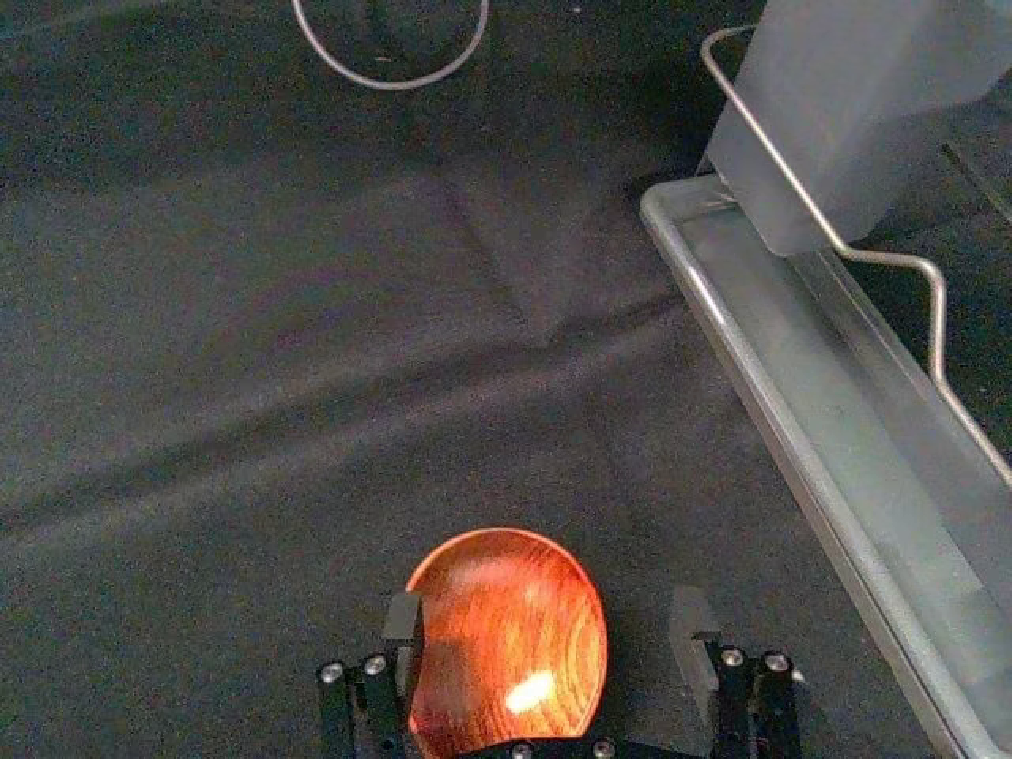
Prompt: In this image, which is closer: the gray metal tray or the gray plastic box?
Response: The gray plastic box.

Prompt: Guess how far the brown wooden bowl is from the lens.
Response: 18.9 cm.

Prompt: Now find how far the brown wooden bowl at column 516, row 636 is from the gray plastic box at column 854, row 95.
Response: 18.4 cm.

